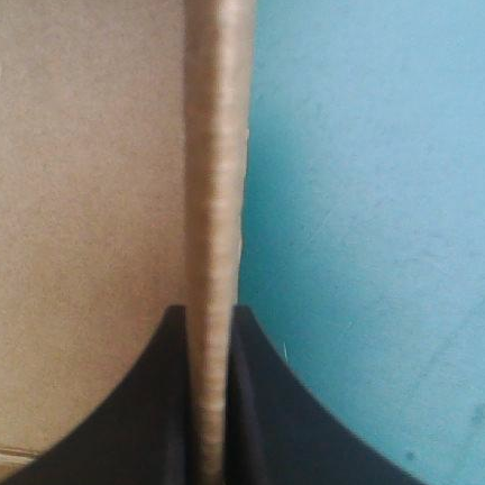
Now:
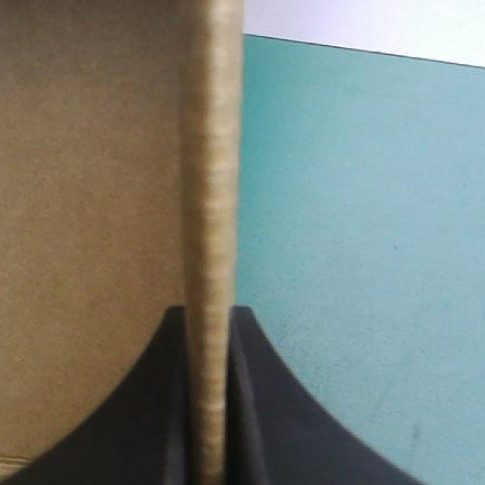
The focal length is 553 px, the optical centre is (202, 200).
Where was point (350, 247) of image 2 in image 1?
[416, 109]
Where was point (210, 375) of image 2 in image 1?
moved
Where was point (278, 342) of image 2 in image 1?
[280, 268]
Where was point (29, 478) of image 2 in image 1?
on the gripper
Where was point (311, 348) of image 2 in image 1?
[331, 280]
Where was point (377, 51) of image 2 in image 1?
out of view
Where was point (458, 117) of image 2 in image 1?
out of view
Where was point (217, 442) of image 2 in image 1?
moved
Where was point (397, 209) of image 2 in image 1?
out of view
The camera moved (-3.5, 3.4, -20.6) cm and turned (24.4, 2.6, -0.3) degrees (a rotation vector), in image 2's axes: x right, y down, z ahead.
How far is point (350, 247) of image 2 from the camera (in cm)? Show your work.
Same point in image 1: (416, 109)
Lens distortion: small
Corrected for the turn = (416, 109) rotated by (-24.4, -2.6, 0.3) degrees = (392, 349)
Disparity in y = 349 - 247 = 102 px
Pixels from centre = 349 - 200 = 149 px
Depth = (focal length * move down - pixels from centre * move ahead) / disparity = (553 * 3.4 - 149 * (-20.6)) / 102 = (1880.2 - (-3069.4)) / 102 = 4949.6 / 102 = 48.5 cm
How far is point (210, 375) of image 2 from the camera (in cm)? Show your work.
Same point in image 1: it moved, so can't triangulate
Estimated depth ≈ 9.6 cm
